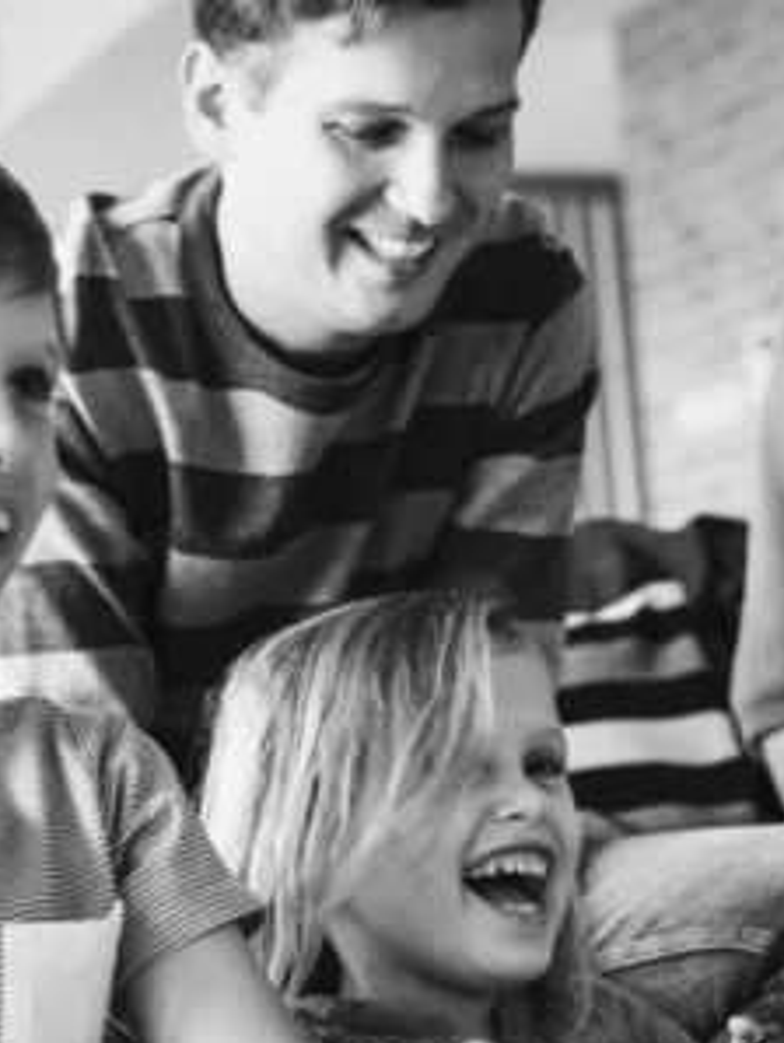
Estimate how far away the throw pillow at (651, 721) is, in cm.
209.6
